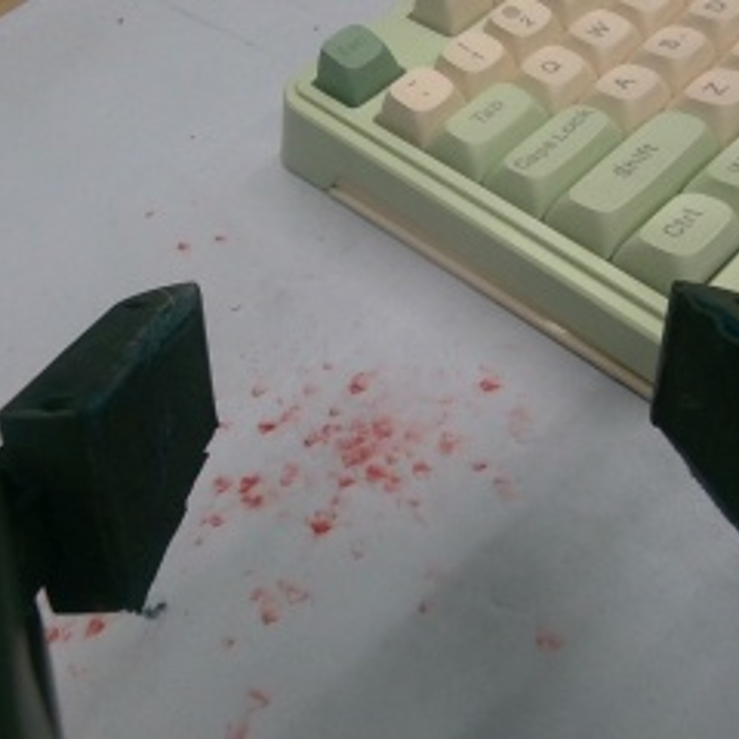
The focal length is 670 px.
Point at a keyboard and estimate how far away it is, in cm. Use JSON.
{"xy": [601, 146], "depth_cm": 15.5}
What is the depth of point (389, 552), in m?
0.140
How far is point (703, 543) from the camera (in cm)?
12.9
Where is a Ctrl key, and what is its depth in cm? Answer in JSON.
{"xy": [688, 238], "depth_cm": 13.4}
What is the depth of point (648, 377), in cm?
14.2
